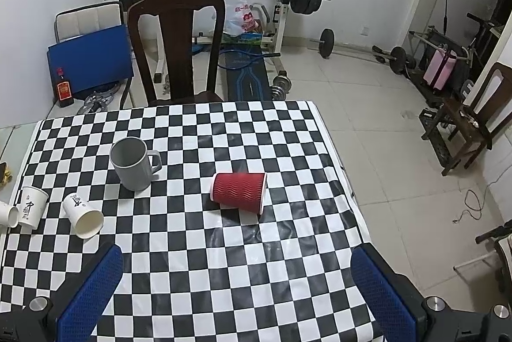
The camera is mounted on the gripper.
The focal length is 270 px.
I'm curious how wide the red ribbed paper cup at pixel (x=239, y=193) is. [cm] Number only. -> 7.4
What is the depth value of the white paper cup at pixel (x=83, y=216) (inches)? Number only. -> 19.0
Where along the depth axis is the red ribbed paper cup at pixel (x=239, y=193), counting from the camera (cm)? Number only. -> 52.8
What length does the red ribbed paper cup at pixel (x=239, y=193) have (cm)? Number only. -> 10.8
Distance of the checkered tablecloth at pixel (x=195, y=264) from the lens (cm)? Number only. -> 49.8
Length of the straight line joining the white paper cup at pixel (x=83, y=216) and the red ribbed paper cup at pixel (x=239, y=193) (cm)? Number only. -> 32.1
